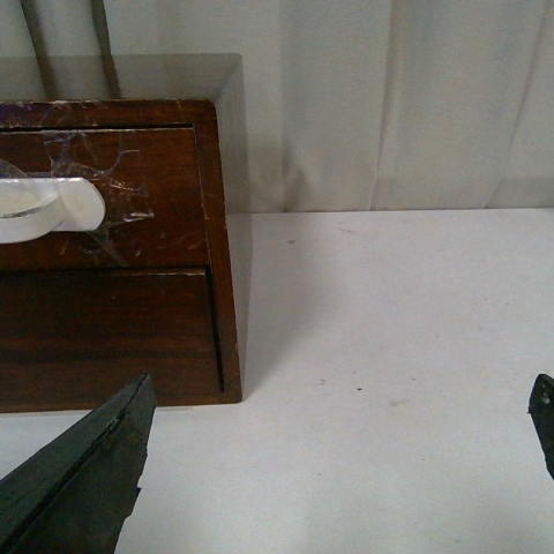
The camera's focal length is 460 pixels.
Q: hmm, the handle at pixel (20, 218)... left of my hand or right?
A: Left.
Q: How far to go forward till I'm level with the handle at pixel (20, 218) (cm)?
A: 12.7 cm.
